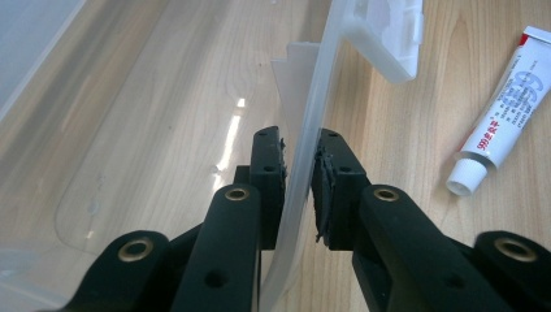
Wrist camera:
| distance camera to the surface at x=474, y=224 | 154 millimetres |
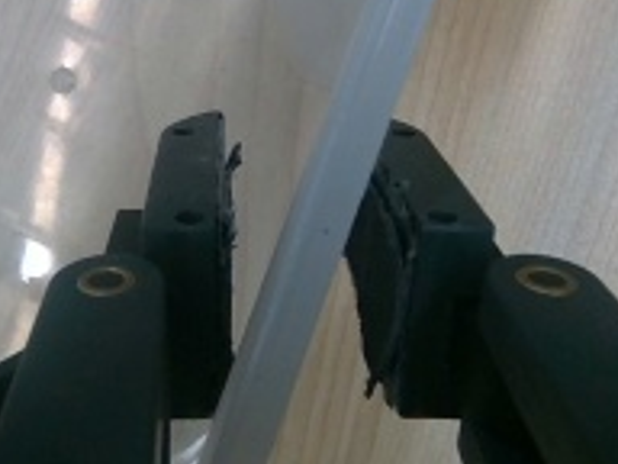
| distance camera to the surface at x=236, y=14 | 161 millimetres |
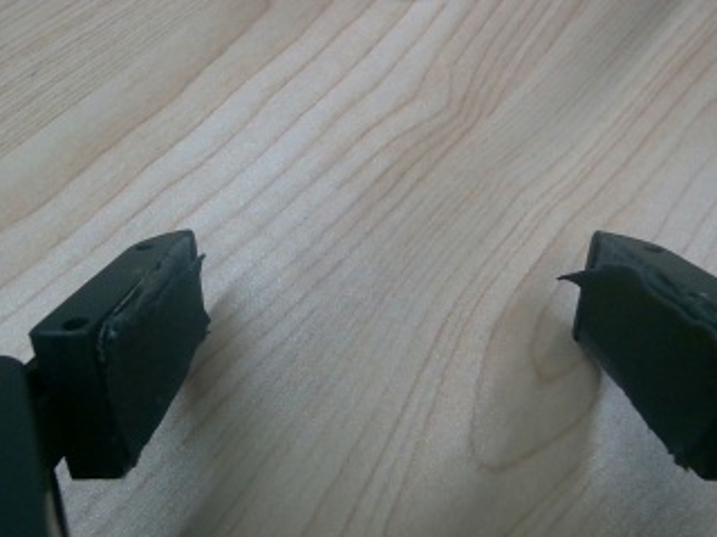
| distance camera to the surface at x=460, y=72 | 132 millimetres |
